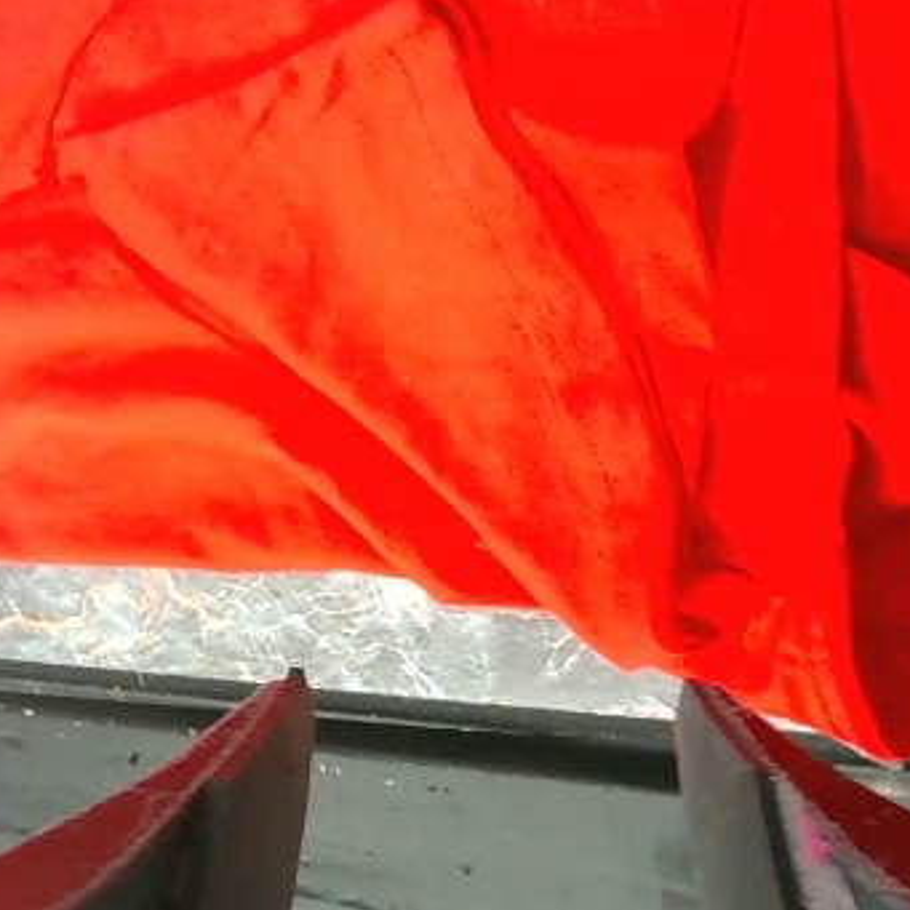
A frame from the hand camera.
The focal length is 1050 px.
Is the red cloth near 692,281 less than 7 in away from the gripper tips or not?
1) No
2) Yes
2) Yes
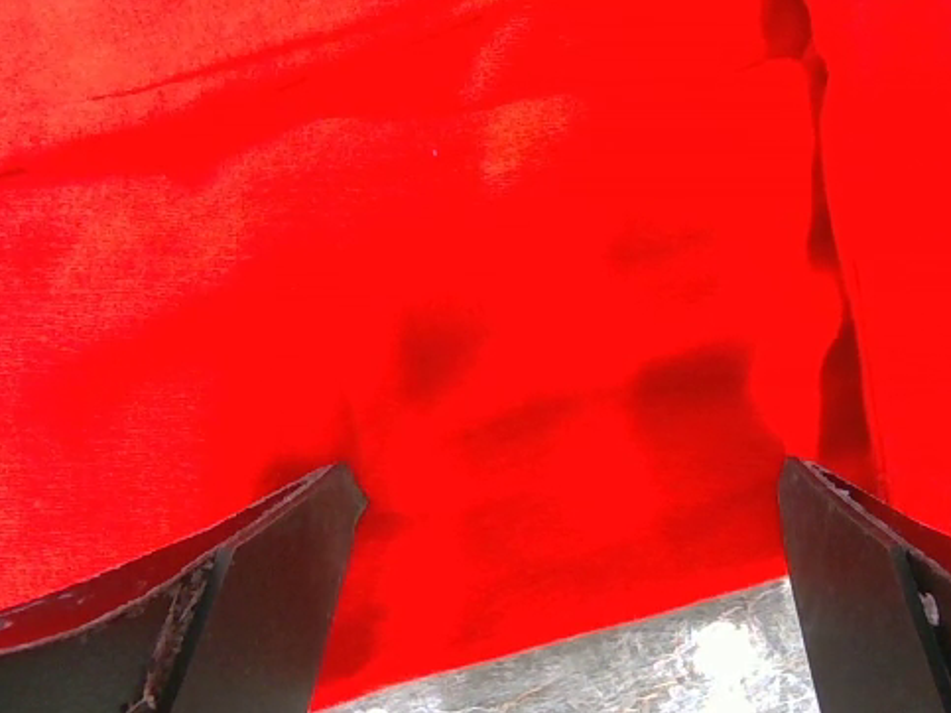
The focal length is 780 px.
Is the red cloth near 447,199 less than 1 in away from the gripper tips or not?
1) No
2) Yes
1) No
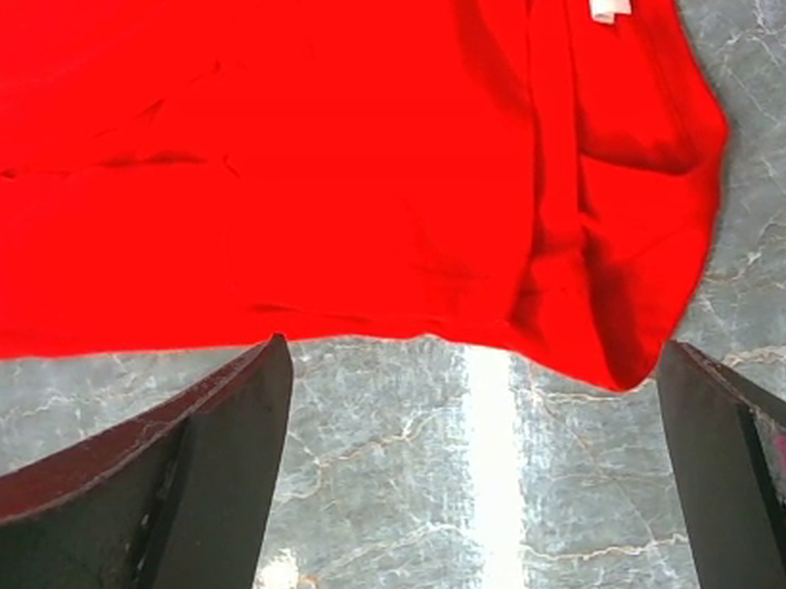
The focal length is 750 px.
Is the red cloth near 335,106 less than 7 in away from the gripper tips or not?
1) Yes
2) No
2) No
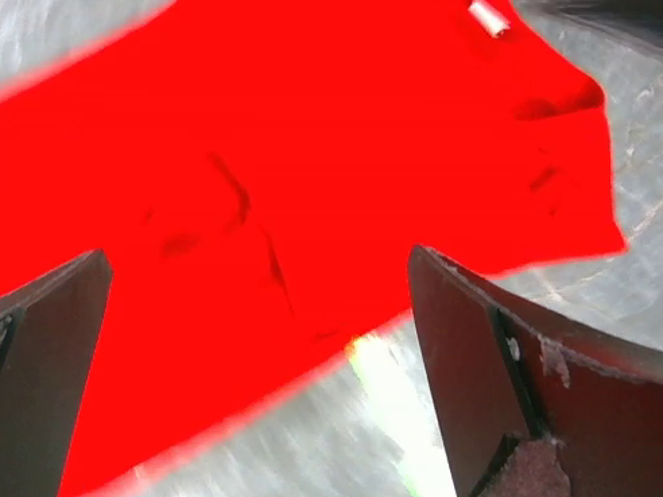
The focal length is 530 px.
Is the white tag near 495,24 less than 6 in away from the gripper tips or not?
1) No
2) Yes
1) No
